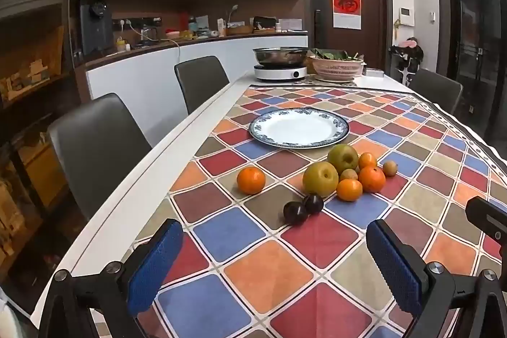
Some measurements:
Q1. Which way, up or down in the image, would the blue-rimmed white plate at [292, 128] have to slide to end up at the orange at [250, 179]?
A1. down

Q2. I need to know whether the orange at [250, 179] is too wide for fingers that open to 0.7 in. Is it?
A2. yes

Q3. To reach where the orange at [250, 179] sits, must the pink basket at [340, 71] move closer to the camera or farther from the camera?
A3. closer

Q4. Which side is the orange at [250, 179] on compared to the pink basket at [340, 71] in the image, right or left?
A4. left

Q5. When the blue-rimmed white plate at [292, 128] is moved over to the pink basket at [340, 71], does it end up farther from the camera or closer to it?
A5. farther

